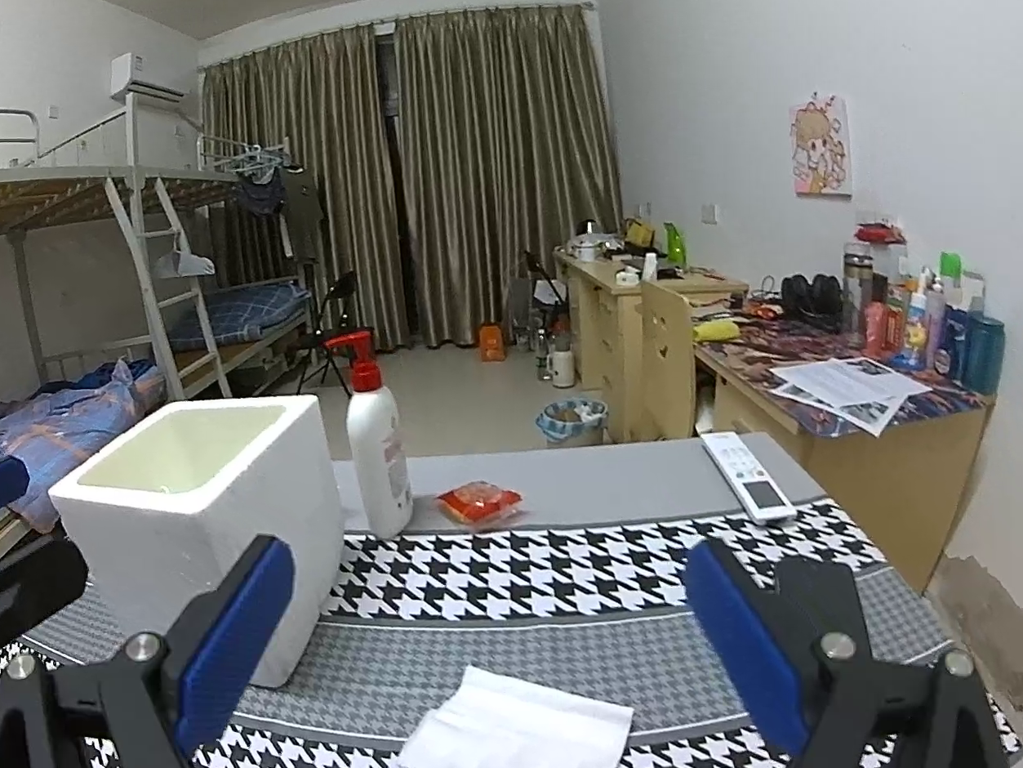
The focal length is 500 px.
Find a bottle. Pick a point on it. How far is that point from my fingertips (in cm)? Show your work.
Where the fingertips would meet: pixel (492, 538), depth ≈ 12.9 cm
Bottle: pixel (371, 413), depth ≈ 43.7 cm
Ahead = object depth − fingertip depth = 43.7 − 12.9 = 30.8 cm
Right of the fingertips ≈ -10.4 cm
Down from the fingertips ≈ -2.5 cm
Total distance = √(ahead² + right² + down²) = √(30.8² + (-10.4)² + (-2.5)²) = 32.6 cm
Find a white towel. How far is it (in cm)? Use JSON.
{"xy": [530, 752], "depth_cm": 23.3}
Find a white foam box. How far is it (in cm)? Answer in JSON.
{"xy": [162, 512], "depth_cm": 23.9}
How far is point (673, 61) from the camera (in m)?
2.036
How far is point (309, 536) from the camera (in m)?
0.365
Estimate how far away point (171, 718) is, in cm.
5.5
